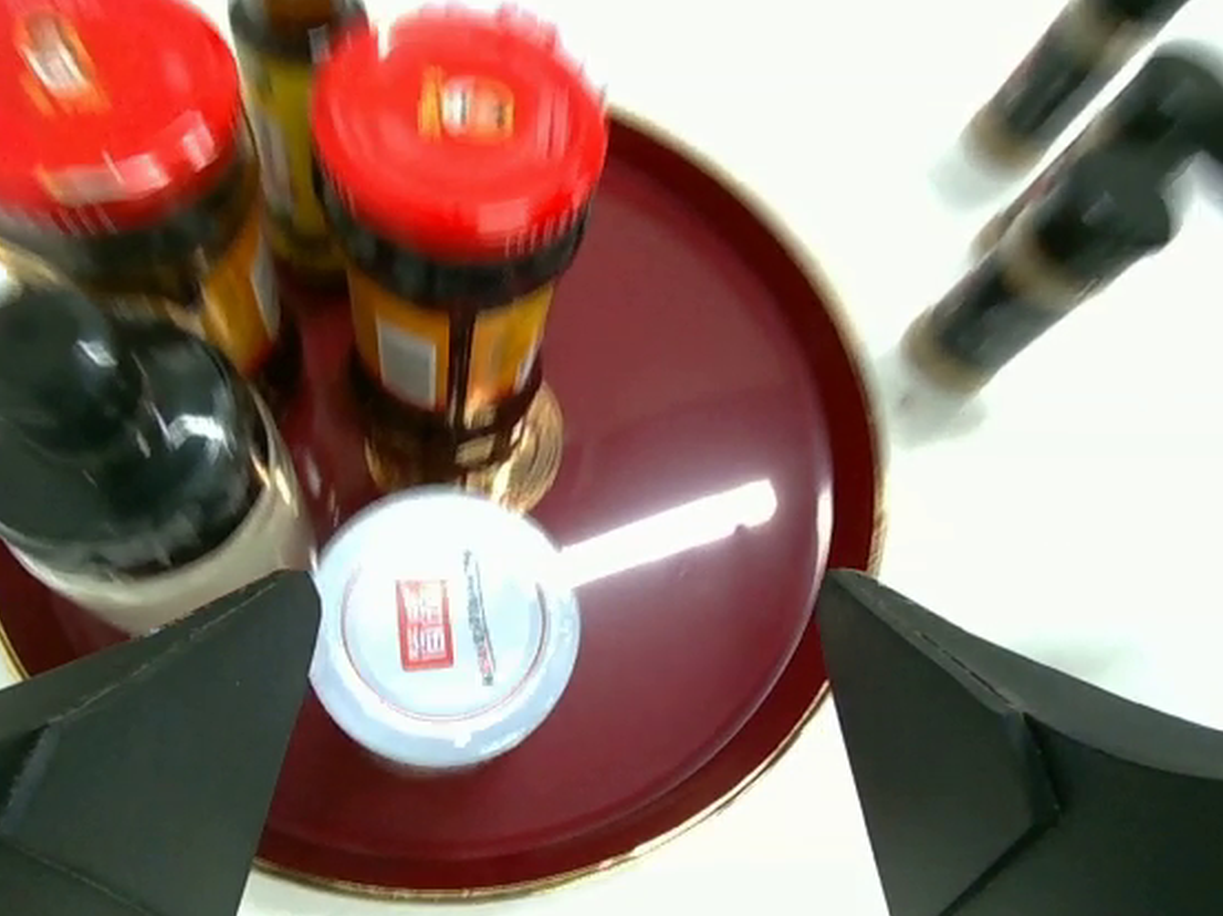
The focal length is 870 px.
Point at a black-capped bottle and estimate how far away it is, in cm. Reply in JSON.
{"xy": [113, 450], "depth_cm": 16.4}
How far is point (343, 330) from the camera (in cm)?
31.6
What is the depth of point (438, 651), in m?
0.189
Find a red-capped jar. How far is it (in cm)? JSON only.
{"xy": [458, 127], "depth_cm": 19.0}
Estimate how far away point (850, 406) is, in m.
0.329
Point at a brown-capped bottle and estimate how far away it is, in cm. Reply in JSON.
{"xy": [290, 5], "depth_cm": 21.5}
